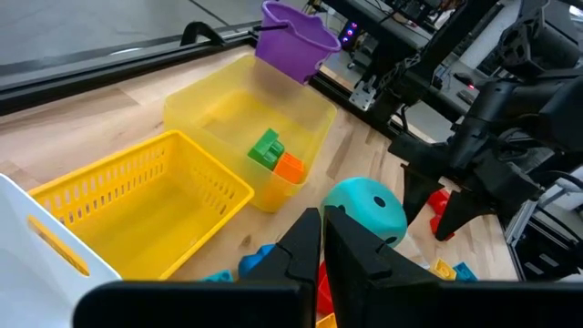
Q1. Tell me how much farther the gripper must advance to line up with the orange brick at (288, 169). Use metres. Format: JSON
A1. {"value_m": 0.238}

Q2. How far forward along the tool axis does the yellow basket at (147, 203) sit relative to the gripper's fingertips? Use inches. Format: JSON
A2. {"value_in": 7.0}

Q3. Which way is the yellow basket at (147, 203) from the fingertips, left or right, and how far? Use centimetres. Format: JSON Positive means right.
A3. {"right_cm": -16.4}

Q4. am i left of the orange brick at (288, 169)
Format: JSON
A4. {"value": false}

